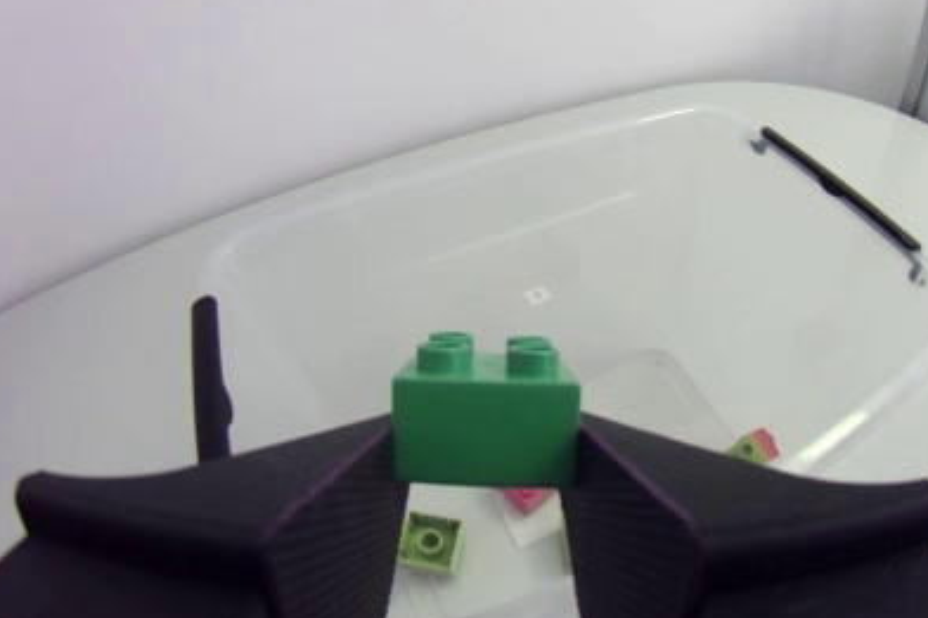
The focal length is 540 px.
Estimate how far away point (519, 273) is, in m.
0.283
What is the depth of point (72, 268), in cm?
49.4
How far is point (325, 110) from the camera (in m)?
0.532
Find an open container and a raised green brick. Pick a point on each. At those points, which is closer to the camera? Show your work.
Open container: at (697, 202), depth: about 29.8 cm
Raised green brick: at (486, 408), depth: about 9.4 cm
Depths: 9.4 < 29.8
Answer: raised green brick
